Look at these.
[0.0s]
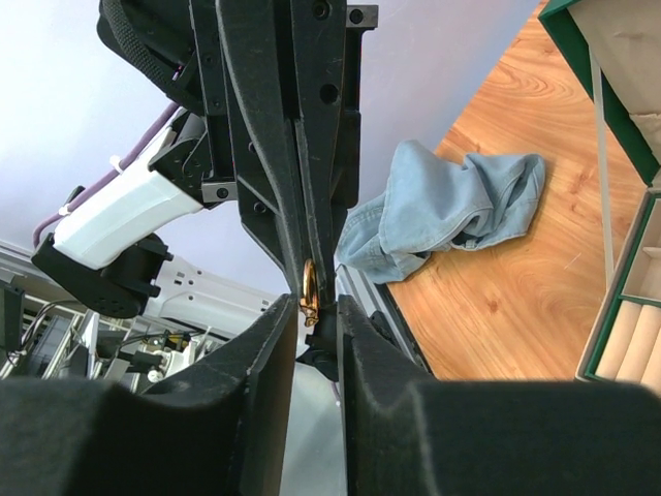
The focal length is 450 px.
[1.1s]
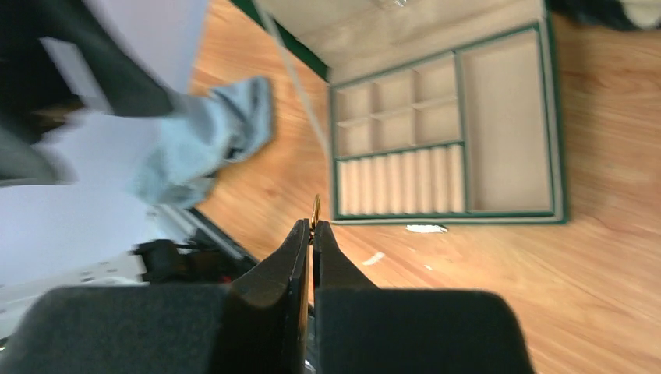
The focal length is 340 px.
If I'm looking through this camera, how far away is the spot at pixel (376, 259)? Approximately 16.5 inches.
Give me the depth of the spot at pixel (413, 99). Approximately 13.3 inches.
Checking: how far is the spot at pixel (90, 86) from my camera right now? Approximately 8.4 inches.
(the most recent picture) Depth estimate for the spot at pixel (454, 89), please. Approximately 12.6 inches.
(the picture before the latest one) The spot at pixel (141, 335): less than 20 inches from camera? No.
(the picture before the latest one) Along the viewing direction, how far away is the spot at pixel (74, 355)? Approximately 29.2 inches.
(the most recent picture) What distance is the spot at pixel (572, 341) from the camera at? Approximately 11.5 inches.
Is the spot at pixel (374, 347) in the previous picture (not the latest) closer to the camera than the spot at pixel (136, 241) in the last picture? Yes.
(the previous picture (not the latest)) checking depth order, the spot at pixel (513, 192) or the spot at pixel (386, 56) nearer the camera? The spot at pixel (513, 192).
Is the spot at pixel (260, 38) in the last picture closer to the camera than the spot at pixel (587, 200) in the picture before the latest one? No.
